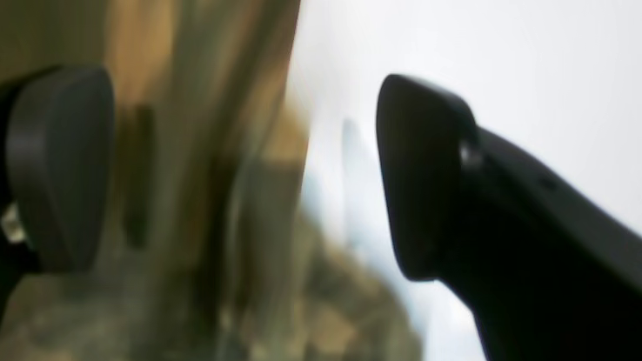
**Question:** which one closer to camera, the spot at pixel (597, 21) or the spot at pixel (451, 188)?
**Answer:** spot at pixel (451, 188)

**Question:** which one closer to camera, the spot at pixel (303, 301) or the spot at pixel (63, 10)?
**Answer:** spot at pixel (63, 10)

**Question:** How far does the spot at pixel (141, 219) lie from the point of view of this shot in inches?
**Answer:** 6.9

